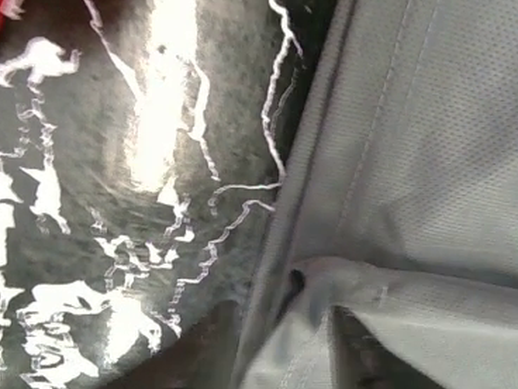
Q: Determine the axial distance between the fingertips and the grey cloth near (510,192). No need to be exact. Use a full sentence.
A: The along-axis distance from the fingertips to the grey cloth near (510,192) works out to 3 centimetres.
Q: Would you say the grey cloth near (510,192) is left or right of the gripper? Use a full sentence.
A: Measured against the claw, the grey cloth near (510,192) lies right.
